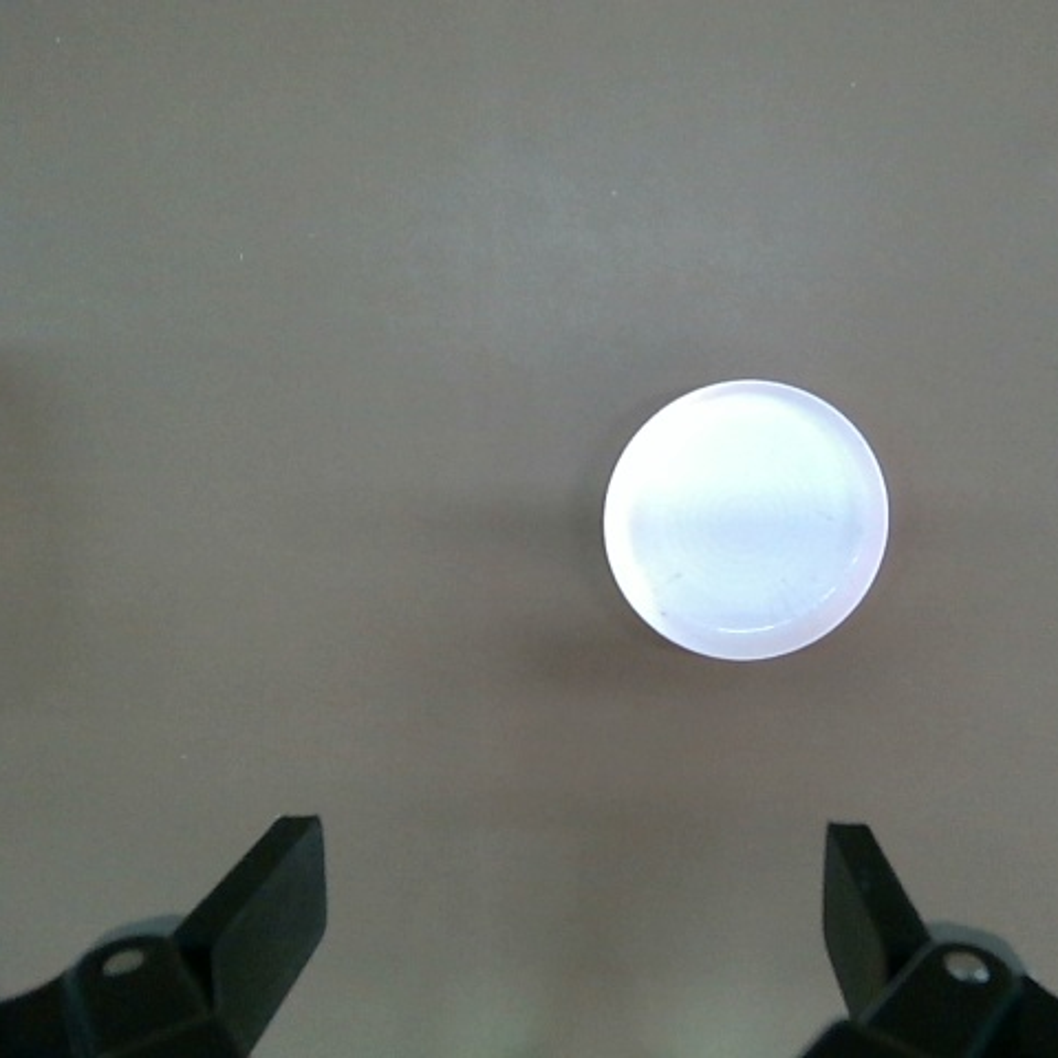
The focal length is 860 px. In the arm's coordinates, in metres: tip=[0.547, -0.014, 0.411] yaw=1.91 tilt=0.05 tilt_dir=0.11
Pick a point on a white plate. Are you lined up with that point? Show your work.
White plate: pixel (748, 494)
Spot straight below the gripper: (622, 523)
Error right in the picture ≈ 0.082 m
Error up in the picture ≈ 0.017 m
Picture right, in the arm's axes = (cos(yaw), sin(yaw)) = (cos(1.91), sin(1.91)) = (-0.333, 0.943)
Picture up, in the arm's axes = (-sin(yaw), cos(yaw)) = (-0.943, -0.333)
Move = error right × picture right + error up × picture up = 0.082 × (-0.333, 0.943) + 0.017 × (-0.943, -0.333) = (-0.043, 0.072) m
New position = tip + move = (0.547, -0.014) + (-0.043, 0.072) = (0.504, 0.058) m
Length of the move = √((-0.043)² + 0.072²) = 0.084 m
Lined up (within 0.02 m)? 0.084 ≥ 0.02, so no
